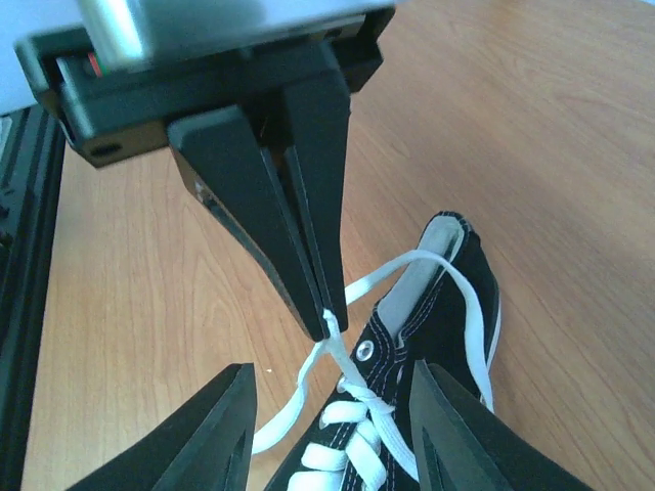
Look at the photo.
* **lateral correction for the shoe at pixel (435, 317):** right
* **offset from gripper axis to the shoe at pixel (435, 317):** right by 55 mm, down by 58 mm
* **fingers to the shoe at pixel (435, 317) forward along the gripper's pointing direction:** 108 mm
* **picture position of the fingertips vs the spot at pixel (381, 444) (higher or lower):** higher
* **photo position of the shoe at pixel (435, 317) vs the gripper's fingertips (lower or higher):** higher
